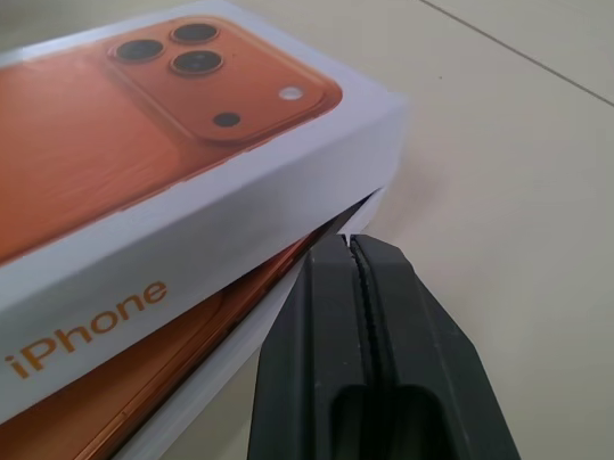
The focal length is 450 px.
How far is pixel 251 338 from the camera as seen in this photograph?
11.5cm

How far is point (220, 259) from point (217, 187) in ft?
0.053

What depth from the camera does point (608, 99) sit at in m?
0.201

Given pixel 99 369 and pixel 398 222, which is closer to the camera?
pixel 99 369

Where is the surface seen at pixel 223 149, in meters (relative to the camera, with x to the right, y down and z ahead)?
(-0.020, -0.019, 0.106)

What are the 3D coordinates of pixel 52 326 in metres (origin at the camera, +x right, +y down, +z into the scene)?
(-0.050, 0.019, 0.088)

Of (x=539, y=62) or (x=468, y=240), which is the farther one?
(x=539, y=62)

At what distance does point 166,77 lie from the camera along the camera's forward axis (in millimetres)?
129

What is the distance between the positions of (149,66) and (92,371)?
0.087 meters

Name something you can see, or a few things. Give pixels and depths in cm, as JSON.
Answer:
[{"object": "box", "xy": [230, 358], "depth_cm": 11.2}]

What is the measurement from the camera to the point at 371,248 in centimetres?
8.9

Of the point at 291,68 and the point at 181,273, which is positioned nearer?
the point at 181,273

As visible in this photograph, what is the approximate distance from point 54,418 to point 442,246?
0.117 m

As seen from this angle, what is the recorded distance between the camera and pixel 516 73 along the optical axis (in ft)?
0.673

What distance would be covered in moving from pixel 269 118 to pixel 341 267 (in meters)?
0.052

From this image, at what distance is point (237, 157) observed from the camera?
10.4 cm

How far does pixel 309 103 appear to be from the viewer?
0.394 ft

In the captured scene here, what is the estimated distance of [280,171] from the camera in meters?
0.104
